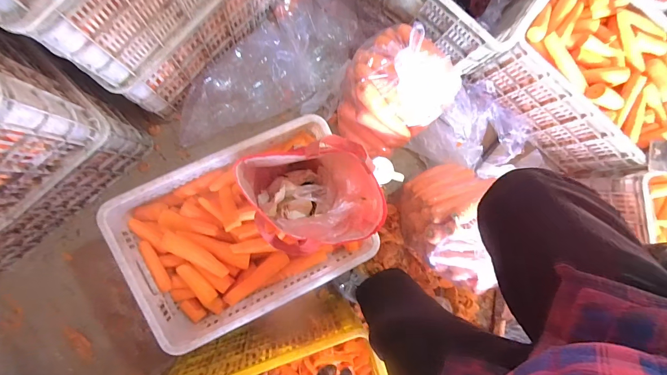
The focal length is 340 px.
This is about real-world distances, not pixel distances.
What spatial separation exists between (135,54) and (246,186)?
1.096ft

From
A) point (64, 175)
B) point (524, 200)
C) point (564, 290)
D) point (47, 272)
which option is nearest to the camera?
point (564, 290)

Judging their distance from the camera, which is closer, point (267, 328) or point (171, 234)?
point (171, 234)

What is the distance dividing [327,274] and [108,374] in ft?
2.302

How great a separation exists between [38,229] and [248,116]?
58.5 centimetres

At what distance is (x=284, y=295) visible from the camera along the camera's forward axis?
0.770m

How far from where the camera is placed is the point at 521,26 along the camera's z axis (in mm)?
843

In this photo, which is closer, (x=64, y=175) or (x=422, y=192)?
(x=64, y=175)

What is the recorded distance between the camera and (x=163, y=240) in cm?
78.3

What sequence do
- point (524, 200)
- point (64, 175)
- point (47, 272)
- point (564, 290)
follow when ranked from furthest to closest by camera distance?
1. point (47, 272)
2. point (64, 175)
3. point (524, 200)
4. point (564, 290)

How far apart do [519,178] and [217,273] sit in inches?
25.95

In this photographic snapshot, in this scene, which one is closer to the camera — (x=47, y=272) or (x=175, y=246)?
(x=175, y=246)

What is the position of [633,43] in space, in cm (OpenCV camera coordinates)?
(79.9, -38.2, 91.0)

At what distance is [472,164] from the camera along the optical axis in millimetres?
1014

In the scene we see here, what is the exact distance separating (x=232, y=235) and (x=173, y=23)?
1.540 feet

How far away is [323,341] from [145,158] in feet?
2.279

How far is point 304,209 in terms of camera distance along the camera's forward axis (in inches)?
27.76

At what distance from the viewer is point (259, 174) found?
2.516ft

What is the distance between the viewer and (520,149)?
1.106 meters

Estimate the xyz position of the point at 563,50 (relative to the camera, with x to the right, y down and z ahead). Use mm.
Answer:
(574, -342, 854)

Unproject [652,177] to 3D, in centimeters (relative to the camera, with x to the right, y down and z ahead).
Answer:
(85.3, -2.6, 91.5)

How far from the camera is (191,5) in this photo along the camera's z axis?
70.1 cm

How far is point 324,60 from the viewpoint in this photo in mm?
1034
